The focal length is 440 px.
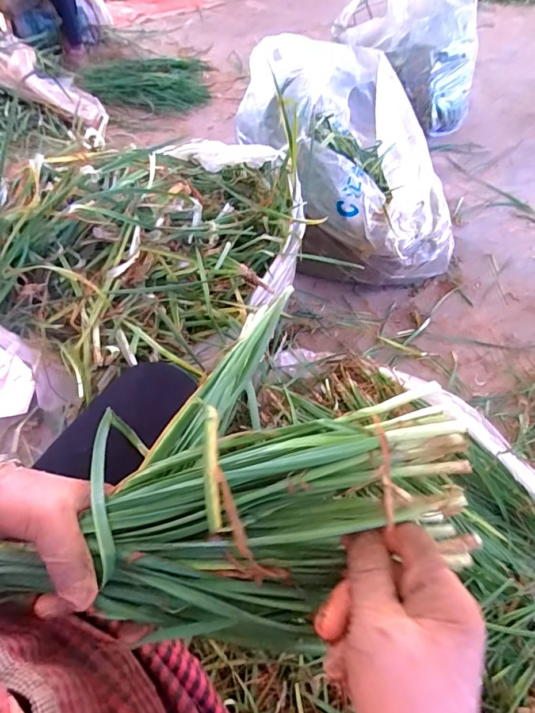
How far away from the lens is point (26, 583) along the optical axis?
28.6 cm

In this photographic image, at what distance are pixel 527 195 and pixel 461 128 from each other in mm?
503

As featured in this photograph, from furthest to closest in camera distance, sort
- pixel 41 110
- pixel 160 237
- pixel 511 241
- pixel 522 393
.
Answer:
pixel 41 110 → pixel 511 241 → pixel 522 393 → pixel 160 237

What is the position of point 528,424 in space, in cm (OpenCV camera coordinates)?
(57.8, 15.0, 97.2)

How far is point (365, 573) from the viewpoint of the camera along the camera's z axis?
0.243 m

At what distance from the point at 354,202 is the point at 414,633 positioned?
0.862 metres

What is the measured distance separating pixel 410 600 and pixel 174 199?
1.944 feet

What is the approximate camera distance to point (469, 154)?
179.1cm

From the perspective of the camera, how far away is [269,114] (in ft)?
3.083

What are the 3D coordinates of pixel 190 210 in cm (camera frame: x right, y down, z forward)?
(-12.0, -22.7, 67.9)

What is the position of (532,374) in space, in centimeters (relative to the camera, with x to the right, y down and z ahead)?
(64.6, 4.4, 106.9)

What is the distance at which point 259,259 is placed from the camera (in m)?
0.714

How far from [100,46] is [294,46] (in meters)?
1.877

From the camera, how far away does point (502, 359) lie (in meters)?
1.100

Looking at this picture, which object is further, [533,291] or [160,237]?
[533,291]

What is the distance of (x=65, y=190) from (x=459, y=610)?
61.5 cm

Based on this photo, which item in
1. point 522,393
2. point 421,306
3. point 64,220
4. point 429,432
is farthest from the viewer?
point 421,306

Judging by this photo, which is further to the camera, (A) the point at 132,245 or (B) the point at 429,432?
(A) the point at 132,245

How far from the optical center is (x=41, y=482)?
307mm

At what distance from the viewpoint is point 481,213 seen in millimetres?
1539

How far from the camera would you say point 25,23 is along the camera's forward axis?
83.94 inches

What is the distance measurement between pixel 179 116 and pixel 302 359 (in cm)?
139.3
